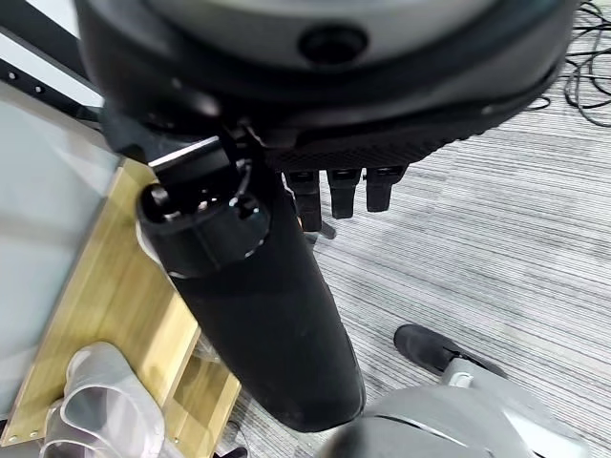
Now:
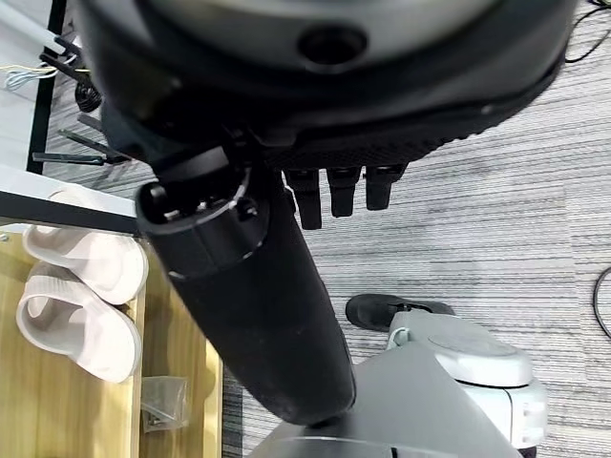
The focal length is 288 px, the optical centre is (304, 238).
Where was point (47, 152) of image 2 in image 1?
hidden
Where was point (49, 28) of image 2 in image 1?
out of view
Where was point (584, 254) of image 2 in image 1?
out of view
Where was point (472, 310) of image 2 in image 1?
[531, 390]
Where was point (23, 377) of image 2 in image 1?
[113, 265]
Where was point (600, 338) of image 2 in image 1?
out of view
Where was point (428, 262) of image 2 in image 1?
[505, 324]
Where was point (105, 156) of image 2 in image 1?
hidden
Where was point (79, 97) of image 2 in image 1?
hidden
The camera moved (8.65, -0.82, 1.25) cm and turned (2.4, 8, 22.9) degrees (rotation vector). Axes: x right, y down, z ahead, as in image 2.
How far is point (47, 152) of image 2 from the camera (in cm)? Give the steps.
In image 1: hidden, so can't triangulate
Estimated depth ≈ 102.9 cm
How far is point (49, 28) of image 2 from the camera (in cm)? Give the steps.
In image 1: out of view, so can't triangulate
Estimated depth ≈ 105.6 cm
